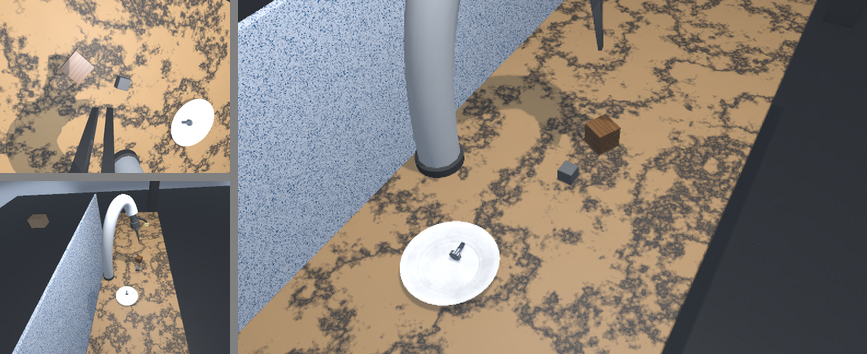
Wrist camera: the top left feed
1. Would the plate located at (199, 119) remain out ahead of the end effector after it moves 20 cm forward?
Yes
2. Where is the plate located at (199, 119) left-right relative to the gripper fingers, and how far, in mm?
It comes to 274 mm to the right.
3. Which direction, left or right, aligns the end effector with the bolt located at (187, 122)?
That's right.
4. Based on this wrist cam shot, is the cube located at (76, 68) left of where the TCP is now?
Yes
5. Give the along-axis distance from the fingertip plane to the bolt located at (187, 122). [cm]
I'd say 24.6 cm.
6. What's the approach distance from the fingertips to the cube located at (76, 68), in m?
0.165 m in the pointing direction.
